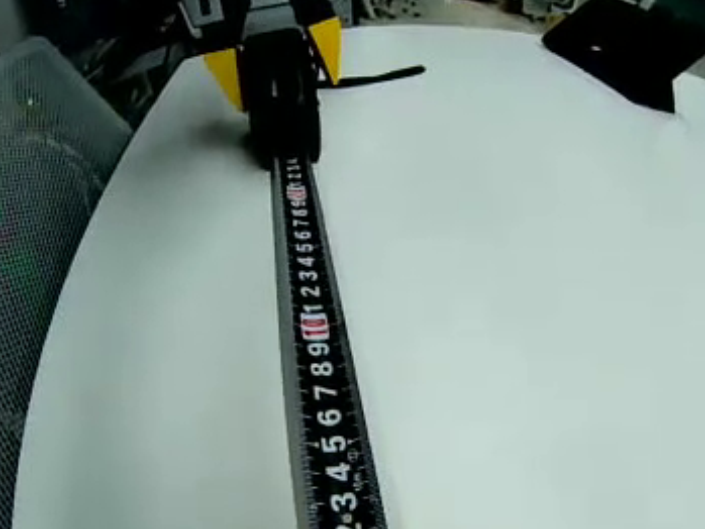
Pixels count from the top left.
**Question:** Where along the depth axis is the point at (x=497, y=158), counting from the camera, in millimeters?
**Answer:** roughly 267 millimeters

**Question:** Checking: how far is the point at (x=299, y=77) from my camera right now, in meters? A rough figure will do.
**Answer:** roughly 0.26 meters

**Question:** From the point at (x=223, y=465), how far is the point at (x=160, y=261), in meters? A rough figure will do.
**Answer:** roughly 0.12 meters

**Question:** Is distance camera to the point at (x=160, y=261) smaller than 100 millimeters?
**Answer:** nope

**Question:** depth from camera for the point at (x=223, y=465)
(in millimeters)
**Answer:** roughly 138 millimeters

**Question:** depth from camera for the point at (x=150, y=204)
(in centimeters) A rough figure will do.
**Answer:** roughly 26 centimeters

